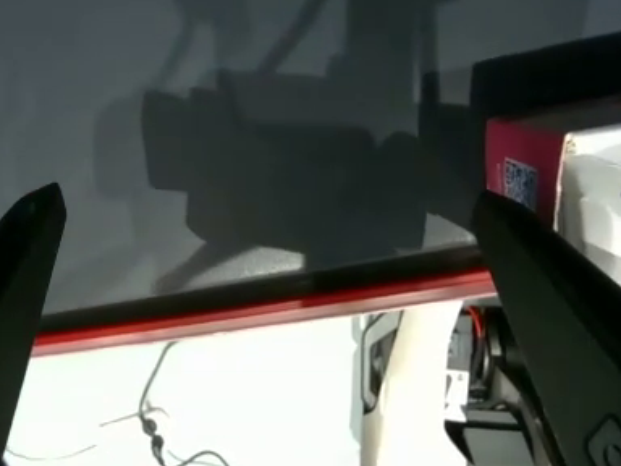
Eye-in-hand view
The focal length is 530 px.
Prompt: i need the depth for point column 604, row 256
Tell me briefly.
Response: Estimated at 13.3 cm.

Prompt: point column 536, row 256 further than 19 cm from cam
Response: nope

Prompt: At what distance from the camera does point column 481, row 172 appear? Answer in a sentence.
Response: I'd estimate 18.7 cm.

